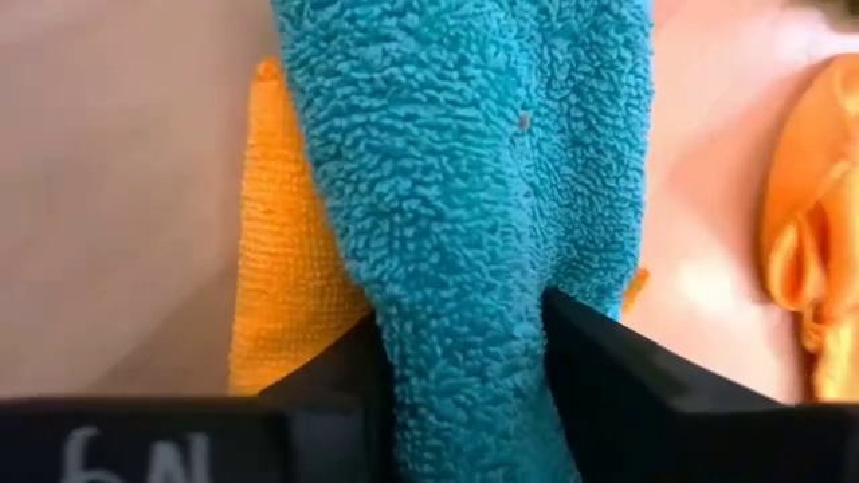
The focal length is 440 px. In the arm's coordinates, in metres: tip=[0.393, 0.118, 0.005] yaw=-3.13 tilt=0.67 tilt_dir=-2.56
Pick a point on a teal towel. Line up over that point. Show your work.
Teal towel: at (462, 290)
Spot straight below the gripper: (440, 311)
Gap right in the image ≈ -0.022 m, ignoring height (the point only appears right of the landing spot because of the viewpoint)
Gap up in the image ≈ 0.011 m
Image right, in the arm's axes = (cos(yaw), sin(yaw)) = (cos(-3.13), sin(-3.13)) = (-1.000, -0.012)
Image up, in the arm's axes = (-sin(yaw), cos(yaw)) = (0.012, -1.000)
Move = gap right × image right + gap up × image up = -0.022 × (-1.000, -0.012) + 0.011 × (0.012, -1.000) = (0.022, -0.011) m
Target = tip + move = (0.393, 0.118) + (0.022, -0.011) = (0.415, 0.107) m
Distance to move = √(0.022² + (-0.011)²) = 0.025 m
Lined up already (within 0.02 m)? 0.025 ≥ 0.02, so no
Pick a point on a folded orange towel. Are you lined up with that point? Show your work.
Folded orange towel: at (290, 269)
Spot straight below the gripper: (440, 311)
Gap right in the image ≈ -0.044 m
Gap up in the image ≈ 0.014 m
Image right, in the arm's axes = (cos(yaw), sin(yaw)) = (cos(-3.13), sin(-3.13)) = (-1.000, -0.012)
Image up, in the arm's axes = (-sin(yaw), cos(yaw)) = (0.012, -1.000)
Move = gap right × image right + gap up × image up = -0.044 × (-1.000, -0.012) + 0.014 × (0.012, -1.000) = (0.044, -0.013) m
Target = tip + move = (0.393, 0.118) + (0.044, -0.013) = (0.437, 0.105) m
Distance to move = √(0.044² + (-0.013)²) = 0.046 m
Lined up (within 0.02 m)? 0.046 ≥ 0.02, so no
